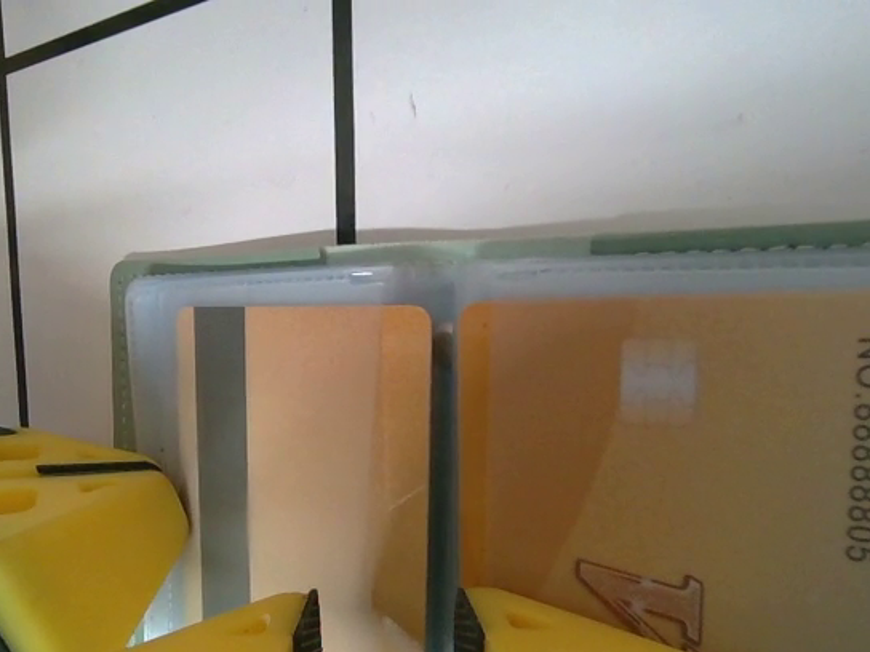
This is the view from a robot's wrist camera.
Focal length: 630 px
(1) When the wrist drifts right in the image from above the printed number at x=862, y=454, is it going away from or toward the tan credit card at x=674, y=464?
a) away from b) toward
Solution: a
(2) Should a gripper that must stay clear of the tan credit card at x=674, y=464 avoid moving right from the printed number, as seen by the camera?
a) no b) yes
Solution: a
